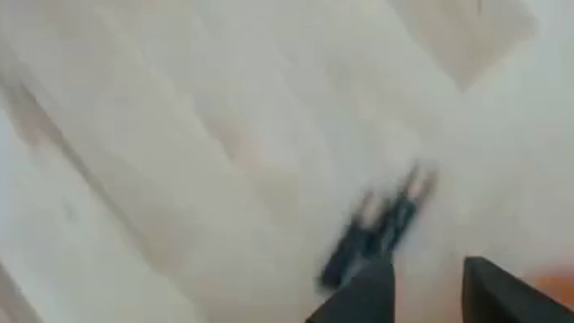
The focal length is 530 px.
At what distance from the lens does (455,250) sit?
0.20 m

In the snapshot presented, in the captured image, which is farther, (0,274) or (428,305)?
(0,274)

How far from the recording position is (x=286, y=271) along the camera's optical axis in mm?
210

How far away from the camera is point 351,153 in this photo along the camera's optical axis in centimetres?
21.7

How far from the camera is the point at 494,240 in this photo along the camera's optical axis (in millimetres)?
202

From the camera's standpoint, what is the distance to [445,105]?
0.22 meters

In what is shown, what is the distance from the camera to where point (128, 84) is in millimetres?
233

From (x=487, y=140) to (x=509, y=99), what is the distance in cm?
2.0

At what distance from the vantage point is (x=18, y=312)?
0.719 feet

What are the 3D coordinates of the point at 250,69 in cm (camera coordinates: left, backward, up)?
(1.4, -22.9, 3.8)

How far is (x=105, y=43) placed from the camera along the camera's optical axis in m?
0.24

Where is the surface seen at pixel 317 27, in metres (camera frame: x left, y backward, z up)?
(-0.014, -0.230, 0.057)

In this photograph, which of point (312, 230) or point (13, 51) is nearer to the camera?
point (312, 230)

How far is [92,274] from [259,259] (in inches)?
2.52

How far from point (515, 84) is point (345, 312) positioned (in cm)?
17.2

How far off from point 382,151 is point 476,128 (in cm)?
4.0

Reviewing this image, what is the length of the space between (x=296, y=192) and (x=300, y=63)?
0.06 m

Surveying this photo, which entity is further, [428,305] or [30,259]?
[30,259]

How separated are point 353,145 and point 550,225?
8.7 centimetres

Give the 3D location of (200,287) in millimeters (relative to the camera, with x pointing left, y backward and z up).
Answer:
(32, -213, -49)

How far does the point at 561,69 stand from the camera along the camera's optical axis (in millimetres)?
213
